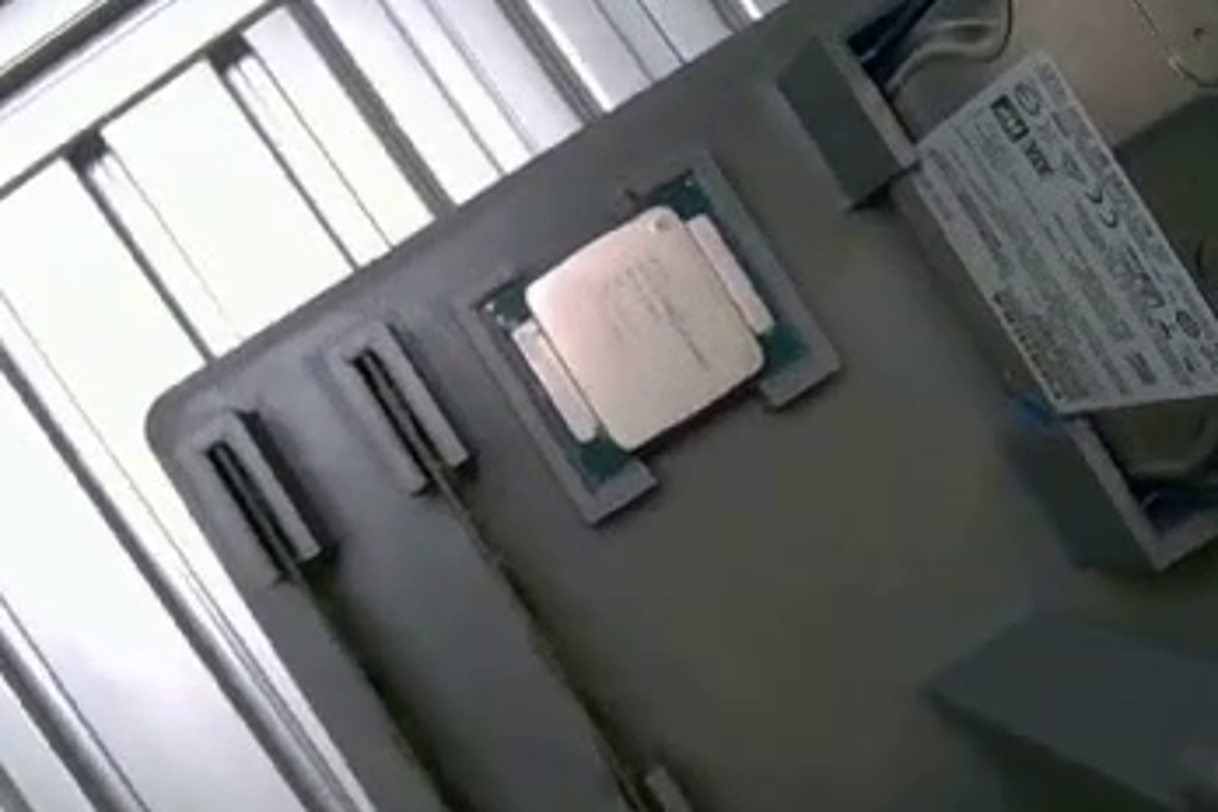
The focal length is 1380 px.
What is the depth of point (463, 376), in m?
0.305
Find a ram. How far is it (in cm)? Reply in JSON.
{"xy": [551, 645], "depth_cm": 30.4}
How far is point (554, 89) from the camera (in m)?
0.315
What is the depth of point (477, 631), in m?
0.305
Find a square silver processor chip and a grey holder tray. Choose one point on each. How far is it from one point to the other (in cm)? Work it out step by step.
Square silver processor chip: pixel (656, 334), depth ≈ 29.3 cm
Grey holder tray: pixel (848, 631), depth ≈ 30.4 cm
Gap in the image plane ≈ 7.8 cm
Depth gap = 30.4 - 29.3 = 1.1 cm
Distance = sqrt(gap in the image plane^2 + depth gap^2) = sqrt(7.8^2 + 1.1^2) = 7.9 cm
